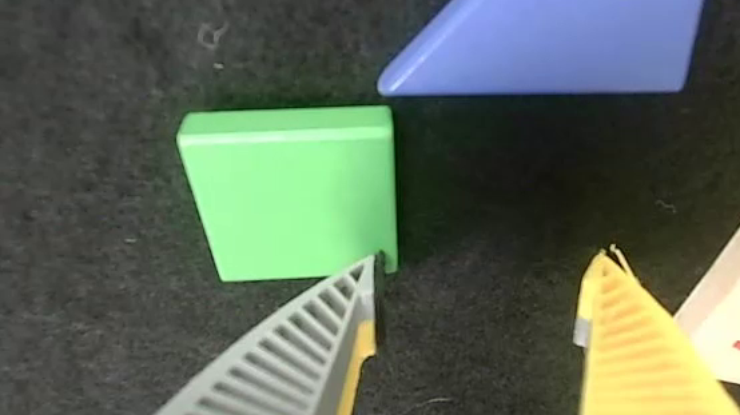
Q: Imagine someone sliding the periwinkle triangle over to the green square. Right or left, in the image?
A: Left.
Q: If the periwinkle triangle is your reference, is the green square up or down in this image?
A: Down.
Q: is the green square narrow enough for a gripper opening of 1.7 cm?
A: No.
